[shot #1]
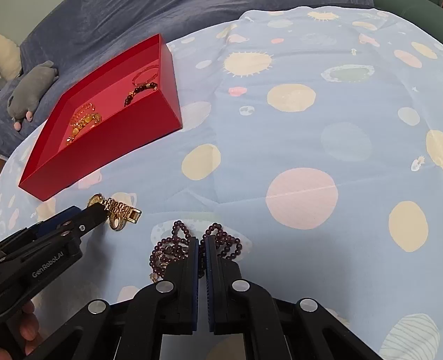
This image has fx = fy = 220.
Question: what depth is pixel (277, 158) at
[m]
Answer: 0.157 m.

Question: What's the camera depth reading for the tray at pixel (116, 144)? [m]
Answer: 0.203 m.

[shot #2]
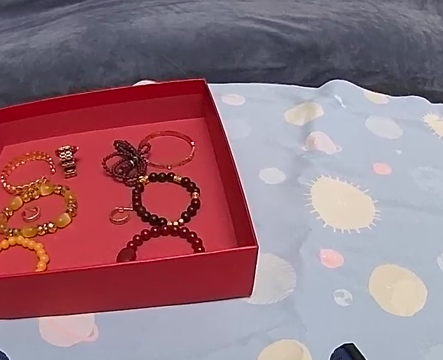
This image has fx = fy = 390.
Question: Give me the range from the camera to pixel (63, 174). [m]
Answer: 0.361 m.

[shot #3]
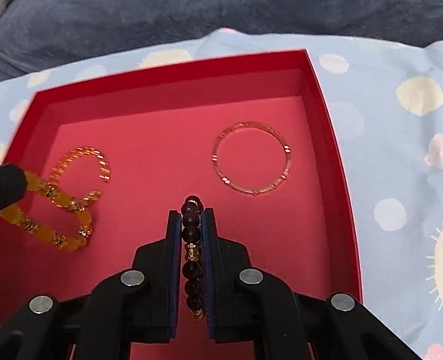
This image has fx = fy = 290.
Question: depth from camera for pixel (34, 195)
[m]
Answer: 0.224 m.

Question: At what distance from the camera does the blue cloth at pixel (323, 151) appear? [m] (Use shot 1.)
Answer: 0.148 m.

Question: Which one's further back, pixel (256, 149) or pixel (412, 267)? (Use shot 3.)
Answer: Pixel (256, 149).

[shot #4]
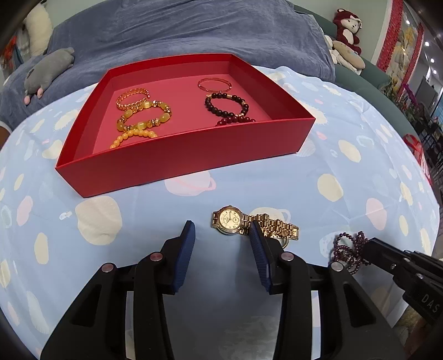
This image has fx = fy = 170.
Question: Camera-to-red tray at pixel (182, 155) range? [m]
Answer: 0.130 m.

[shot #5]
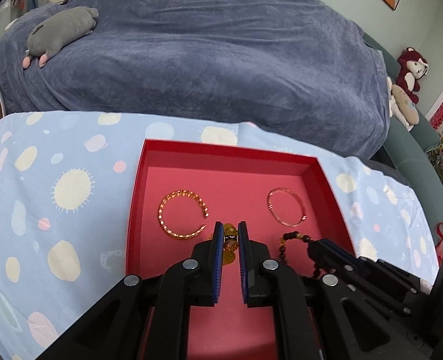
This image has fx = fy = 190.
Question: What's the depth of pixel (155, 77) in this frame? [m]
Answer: 0.583 m.

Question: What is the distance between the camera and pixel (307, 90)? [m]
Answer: 0.701 m.

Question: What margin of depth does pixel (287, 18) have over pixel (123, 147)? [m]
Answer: 0.505 m.

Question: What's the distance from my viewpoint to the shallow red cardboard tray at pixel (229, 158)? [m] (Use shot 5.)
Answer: 0.245 m.

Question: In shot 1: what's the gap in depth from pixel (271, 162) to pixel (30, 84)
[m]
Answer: 0.632 m.

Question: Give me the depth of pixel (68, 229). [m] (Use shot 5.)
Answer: 0.167 m.

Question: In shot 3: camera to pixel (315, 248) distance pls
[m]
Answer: 0.172 m.

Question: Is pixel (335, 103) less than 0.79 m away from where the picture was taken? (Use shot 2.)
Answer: Yes.

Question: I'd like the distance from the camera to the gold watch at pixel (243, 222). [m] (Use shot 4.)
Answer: 0.128 m.

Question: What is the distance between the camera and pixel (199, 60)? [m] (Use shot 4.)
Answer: 0.263 m.

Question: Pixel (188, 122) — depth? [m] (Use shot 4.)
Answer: 0.197 m.

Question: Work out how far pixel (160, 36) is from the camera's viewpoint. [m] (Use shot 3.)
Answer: 0.669 m.

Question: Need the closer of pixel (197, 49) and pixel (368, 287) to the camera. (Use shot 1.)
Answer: Pixel (368, 287).

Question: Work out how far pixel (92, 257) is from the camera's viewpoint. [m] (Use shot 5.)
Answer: 0.160 m.

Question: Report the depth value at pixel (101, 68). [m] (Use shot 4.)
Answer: 0.524 m.

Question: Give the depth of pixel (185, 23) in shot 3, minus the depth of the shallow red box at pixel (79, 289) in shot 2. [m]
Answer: 0.414 m.

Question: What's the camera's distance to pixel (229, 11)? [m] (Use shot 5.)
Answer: 0.716 m.

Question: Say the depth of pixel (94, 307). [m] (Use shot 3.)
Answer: 0.066 m.

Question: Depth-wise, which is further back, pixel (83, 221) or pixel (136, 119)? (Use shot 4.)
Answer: Pixel (136, 119).

